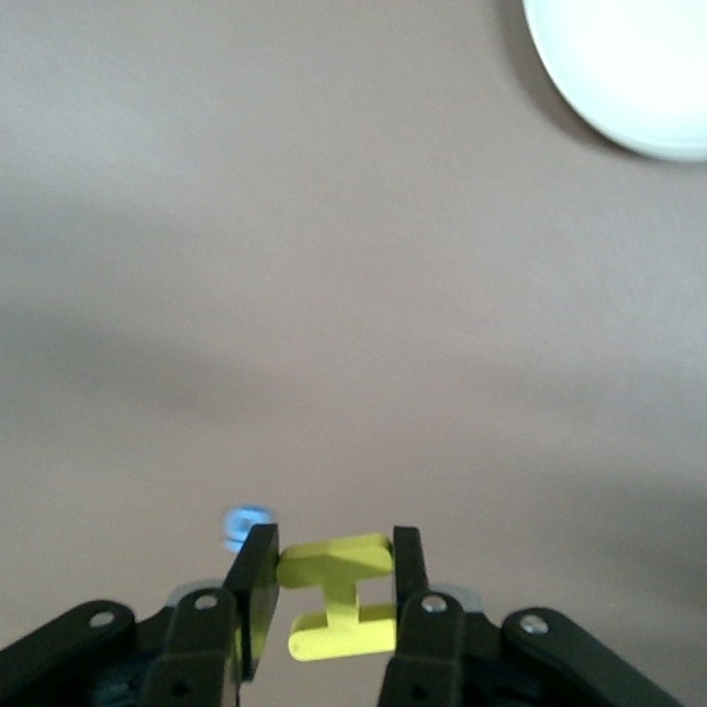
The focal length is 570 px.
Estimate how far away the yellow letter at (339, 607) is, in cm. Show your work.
Physical span ≈ 2.9 cm
Opposite edges: (331, 540), (345, 655)
Apparent span = √((345 − 331)² + (655 − 540)²) = 116 px
Depth = focal length × physical span ÷ apparent span = 570 × 2.9 ÷ 116 = 14.2 cm
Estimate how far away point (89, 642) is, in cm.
10.2
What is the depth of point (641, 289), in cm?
35.8
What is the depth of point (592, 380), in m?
0.37
